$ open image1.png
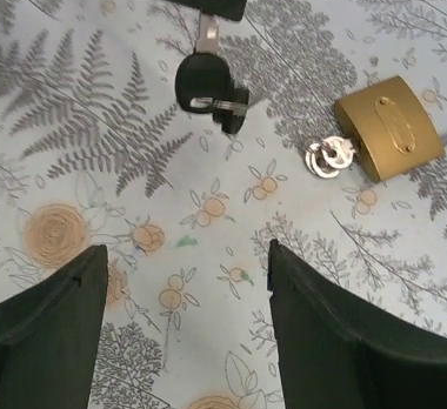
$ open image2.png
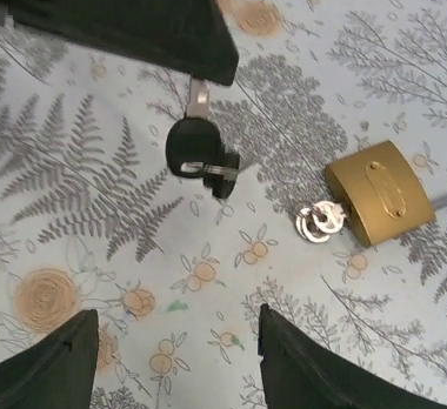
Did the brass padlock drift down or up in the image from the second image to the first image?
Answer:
up
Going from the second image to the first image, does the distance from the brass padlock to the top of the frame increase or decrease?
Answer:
decrease
